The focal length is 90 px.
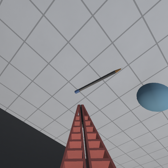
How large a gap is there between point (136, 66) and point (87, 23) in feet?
0.411

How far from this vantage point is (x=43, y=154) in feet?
6.295

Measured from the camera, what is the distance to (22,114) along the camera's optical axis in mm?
237

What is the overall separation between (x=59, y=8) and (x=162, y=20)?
16.8 cm

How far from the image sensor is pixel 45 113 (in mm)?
242

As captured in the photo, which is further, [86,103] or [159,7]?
[86,103]

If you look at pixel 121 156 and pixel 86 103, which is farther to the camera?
pixel 121 156

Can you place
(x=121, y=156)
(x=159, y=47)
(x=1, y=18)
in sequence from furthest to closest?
(x=121, y=156), (x=159, y=47), (x=1, y=18)

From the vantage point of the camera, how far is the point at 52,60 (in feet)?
0.594

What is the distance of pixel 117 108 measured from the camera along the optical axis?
253 mm

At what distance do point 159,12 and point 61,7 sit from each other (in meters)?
0.155

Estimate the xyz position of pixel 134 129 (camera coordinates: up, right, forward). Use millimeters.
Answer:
(-133, 146, 297)

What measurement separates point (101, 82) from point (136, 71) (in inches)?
2.82

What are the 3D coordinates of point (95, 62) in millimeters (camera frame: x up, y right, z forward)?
(43, 21, 191)

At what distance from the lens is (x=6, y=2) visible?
0.134 metres

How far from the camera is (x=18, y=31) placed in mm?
152

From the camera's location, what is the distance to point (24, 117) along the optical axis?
242 mm
